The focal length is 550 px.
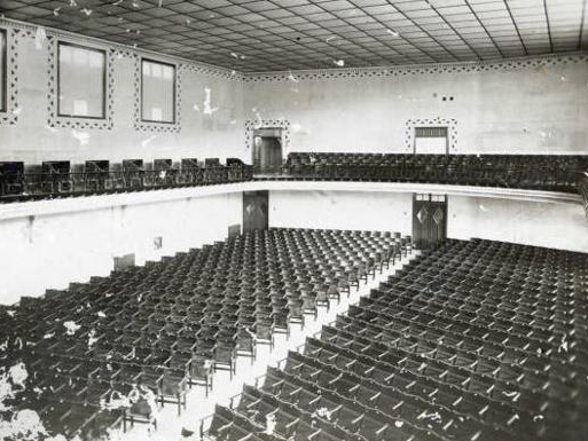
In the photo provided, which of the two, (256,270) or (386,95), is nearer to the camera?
(256,270)

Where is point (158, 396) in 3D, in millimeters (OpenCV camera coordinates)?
(-2140, 2799, 8847)

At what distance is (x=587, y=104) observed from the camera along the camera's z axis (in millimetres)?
18702

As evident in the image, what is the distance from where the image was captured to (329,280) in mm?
15268

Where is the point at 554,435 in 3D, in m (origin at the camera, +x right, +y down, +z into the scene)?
(3.36, 2.78, 6.98)

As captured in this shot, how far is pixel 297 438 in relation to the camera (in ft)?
22.5

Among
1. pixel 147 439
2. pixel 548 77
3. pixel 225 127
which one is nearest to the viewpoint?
pixel 147 439

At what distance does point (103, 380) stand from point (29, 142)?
9.71 meters

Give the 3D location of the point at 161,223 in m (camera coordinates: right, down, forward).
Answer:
(-4.74, 0.12, 19.95)

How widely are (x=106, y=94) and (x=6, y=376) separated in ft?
36.2

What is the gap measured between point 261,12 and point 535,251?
12.0 metres

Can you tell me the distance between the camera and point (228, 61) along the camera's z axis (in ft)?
71.4

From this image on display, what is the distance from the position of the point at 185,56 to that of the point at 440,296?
43.3 feet

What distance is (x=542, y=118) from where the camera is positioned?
1968cm

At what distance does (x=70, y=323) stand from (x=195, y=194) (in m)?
7.67

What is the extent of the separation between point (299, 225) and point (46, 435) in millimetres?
18069

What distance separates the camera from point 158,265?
17457mm

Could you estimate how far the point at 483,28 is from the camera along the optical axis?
50.9 ft

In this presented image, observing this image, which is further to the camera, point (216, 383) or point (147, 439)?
point (216, 383)

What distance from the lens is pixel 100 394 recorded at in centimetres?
824

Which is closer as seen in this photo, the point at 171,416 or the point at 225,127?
the point at 171,416

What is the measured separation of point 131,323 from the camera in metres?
11.6

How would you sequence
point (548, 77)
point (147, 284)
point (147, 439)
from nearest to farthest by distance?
point (147, 439)
point (147, 284)
point (548, 77)
